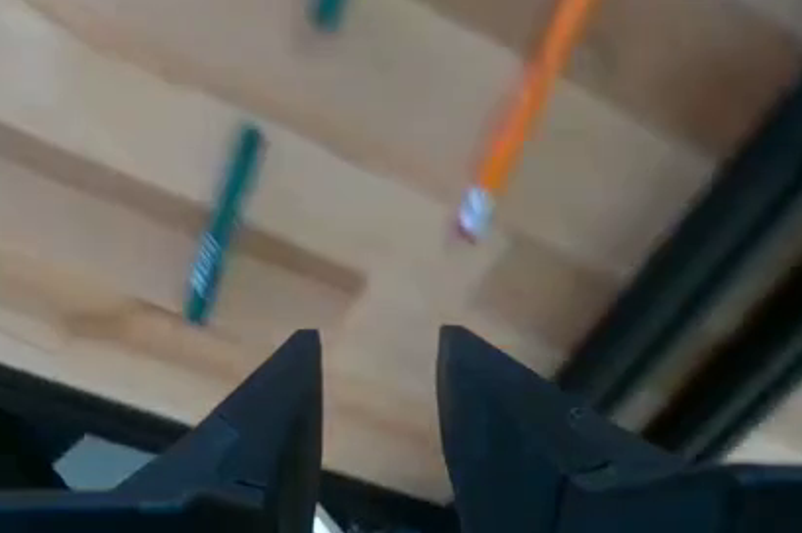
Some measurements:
Which gripper-frame move puts the fingers right at the orange pencil @ <561, 36>?
=> Right by 6.3 cm / up by 4.8 cm / forward by 10.3 cm.
Tell me the distance from the camera to the green pencil @ <222, 226>.
=> 22.1 cm.
Does the green pencil @ <222, 226> appear on the left or right relative to the tool tip?
=> Left.
